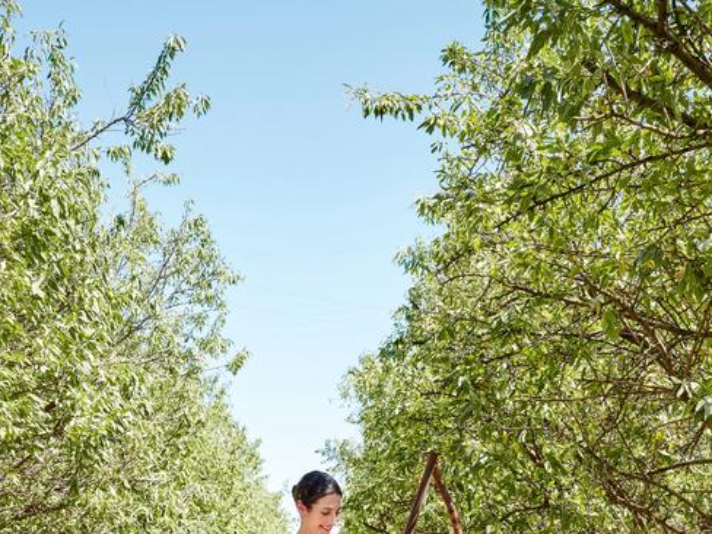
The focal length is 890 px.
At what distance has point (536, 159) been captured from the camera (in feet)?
23.2

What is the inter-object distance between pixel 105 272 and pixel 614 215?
871 centimetres

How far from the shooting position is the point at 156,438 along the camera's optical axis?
1713cm

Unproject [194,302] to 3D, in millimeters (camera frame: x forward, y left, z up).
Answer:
(22634, 4067, -904)

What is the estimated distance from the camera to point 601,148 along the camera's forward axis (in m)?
5.74

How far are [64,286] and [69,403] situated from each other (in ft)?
4.74

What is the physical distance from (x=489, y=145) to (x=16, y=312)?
6.90 m

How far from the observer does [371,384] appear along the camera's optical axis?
24663 millimetres

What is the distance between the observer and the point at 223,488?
33.6 m

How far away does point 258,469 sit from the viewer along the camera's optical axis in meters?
55.1

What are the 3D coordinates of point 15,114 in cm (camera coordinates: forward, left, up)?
(996, 375, 168)

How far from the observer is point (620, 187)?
591 cm

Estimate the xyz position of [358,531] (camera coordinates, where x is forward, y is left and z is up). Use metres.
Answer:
(23.37, -0.06, -6.97)

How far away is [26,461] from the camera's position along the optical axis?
47.6 feet

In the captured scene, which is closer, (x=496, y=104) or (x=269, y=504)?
(x=496, y=104)

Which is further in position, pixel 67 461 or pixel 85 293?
pixel 67 461

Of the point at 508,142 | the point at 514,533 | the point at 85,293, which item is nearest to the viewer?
the point at 508,142

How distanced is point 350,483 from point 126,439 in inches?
592

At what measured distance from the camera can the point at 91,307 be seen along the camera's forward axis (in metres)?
11.3

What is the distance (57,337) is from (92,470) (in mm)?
3454

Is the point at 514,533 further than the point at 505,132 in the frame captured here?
Yes

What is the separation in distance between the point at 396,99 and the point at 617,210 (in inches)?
92.7

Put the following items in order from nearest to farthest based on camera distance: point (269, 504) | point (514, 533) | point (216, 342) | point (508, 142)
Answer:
point (508, 142) → point (514, 533) → point (216, 342) → point (269, 504)
